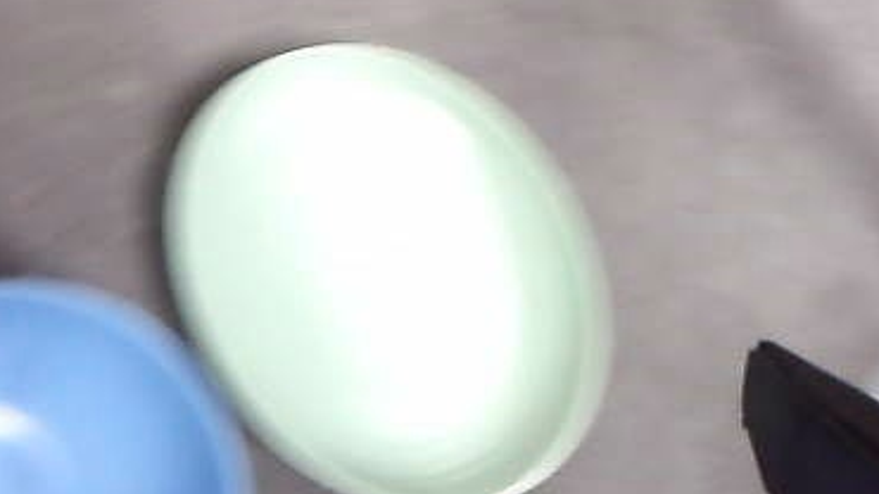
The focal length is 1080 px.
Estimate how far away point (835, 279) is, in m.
0.607
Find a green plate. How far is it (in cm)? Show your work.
Position in the image: (388, 271)
Edges: (258, 65), (524, 489)
Apparent span = √((524 − 258)² + (489 − 65)²) = 501 px
Physical span ≈ 20.1 cm
Distance = focal length × physical span ÷ apparent span = 1080 × 20.1 ÷ 501 = 43.3 cm
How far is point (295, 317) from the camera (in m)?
0.428
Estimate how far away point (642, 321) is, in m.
0.525
